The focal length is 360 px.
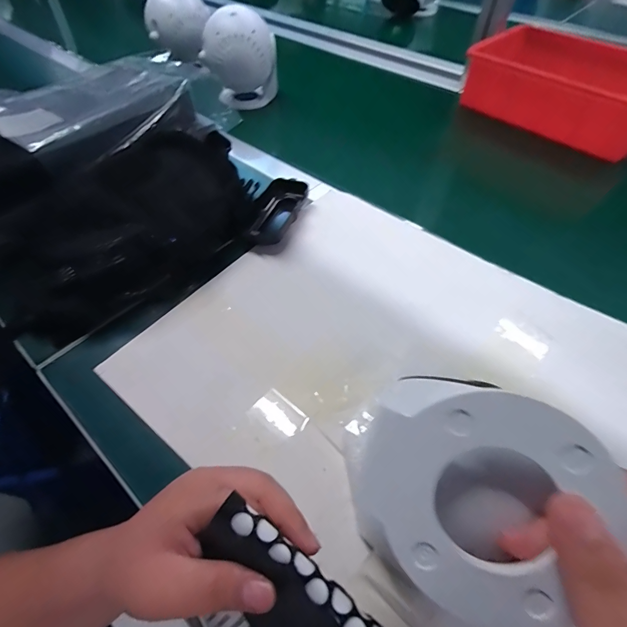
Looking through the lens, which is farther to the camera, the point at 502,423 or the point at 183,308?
the point at 183,308

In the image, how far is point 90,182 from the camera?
37.2 centimetres

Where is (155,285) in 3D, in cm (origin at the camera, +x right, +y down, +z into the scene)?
(-16.1, -2.9, 36.3)

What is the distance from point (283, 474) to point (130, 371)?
0.541 ft

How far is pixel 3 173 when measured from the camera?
13.23 inches

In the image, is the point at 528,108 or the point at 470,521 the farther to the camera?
the point at 528,108

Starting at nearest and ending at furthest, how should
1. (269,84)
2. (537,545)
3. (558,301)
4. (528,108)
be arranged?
(537,545) < (558,301) < (528,108) < (269,84)

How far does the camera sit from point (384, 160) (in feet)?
2.60

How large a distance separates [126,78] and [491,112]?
524 millimetres

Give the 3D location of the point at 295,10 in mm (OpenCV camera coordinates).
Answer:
(-60, -1031, 1213)

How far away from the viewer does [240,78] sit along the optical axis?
59.3cm

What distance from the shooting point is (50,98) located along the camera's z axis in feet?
1.36

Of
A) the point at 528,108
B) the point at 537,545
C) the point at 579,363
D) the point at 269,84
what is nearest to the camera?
the point at 537,545

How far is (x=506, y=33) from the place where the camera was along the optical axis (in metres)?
0.61

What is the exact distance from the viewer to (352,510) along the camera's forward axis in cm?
25.2

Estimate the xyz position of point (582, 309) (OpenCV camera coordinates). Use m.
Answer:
(0.270, -0.004, 0.358)

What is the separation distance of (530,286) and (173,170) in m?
0.40

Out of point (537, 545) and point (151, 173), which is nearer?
point (537, 545)

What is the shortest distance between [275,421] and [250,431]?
0.071ft

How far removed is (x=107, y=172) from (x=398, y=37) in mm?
942

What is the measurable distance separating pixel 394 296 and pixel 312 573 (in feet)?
0.90

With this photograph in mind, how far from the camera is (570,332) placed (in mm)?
344

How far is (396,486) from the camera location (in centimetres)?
16.2
